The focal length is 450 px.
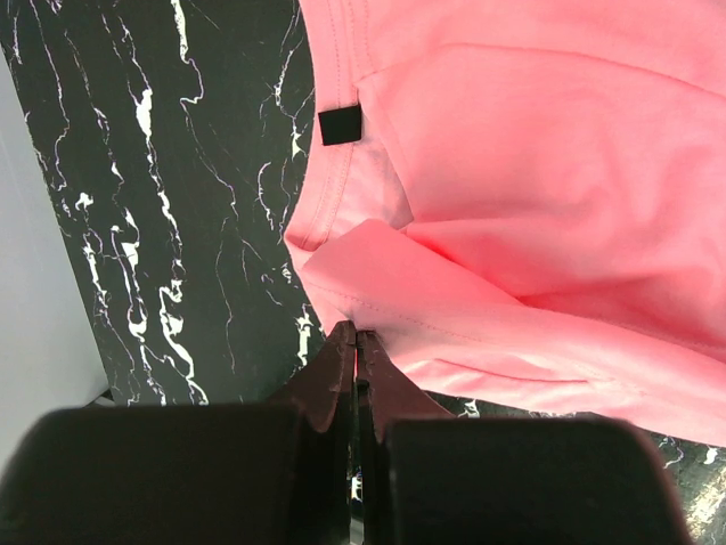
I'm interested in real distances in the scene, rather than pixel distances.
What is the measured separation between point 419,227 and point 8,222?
34.4 centimetres

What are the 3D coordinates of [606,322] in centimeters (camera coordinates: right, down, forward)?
(10.8, 2.2, 19.5)

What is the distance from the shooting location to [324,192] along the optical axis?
0.760ft

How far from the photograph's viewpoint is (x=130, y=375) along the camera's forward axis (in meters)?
0.404

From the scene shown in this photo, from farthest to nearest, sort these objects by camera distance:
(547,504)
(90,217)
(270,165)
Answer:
(90,217) > (270,165) > (547,504)

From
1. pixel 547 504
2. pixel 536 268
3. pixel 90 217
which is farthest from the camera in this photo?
pixel 90 217

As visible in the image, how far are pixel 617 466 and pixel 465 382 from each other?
212mm

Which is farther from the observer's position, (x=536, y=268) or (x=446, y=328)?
(x=536, y=268)

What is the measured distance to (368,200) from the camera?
0.728 feet

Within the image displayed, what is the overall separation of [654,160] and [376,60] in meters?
0.116

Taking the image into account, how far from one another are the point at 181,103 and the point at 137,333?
0.682ft

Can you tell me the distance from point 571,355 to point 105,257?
326 millimetres

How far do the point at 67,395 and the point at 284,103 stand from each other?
0.400 meters

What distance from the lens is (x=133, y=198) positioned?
29.6 centimetres

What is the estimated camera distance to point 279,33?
20.7cm

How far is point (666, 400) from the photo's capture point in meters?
0.195

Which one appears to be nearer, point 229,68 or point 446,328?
point 446,328

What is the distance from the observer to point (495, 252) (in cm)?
19.5

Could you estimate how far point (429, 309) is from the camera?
15.8 cm

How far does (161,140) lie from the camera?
0.264 m

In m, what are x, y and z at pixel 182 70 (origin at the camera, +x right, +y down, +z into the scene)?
(-0.096, -0.108, 0.236)

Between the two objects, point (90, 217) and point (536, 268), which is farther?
point (90, 217)

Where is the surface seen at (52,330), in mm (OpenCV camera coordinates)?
(-288, 54, 409)
